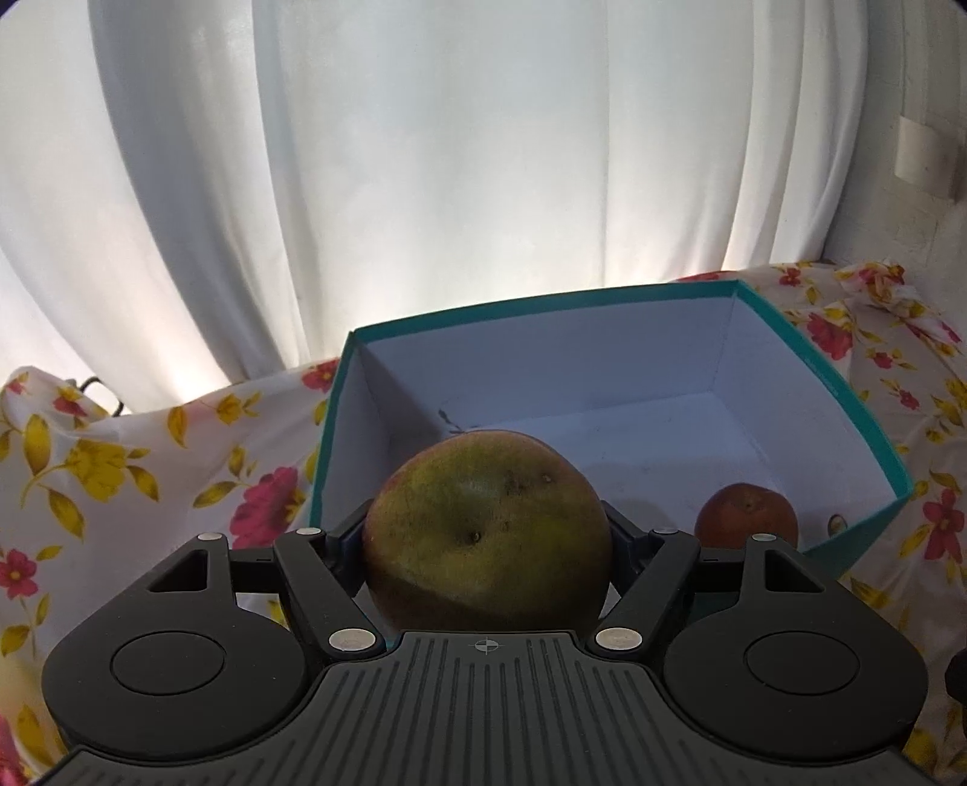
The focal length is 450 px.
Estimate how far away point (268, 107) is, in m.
0.258
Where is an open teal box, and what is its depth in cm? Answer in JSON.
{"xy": [847, 393], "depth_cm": 19.8}
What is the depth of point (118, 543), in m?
0.265
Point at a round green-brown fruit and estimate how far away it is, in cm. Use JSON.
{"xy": [487, 532], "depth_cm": 10.0}
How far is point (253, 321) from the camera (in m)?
0.383
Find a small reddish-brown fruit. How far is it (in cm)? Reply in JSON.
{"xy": [747, 514], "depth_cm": 22.5}
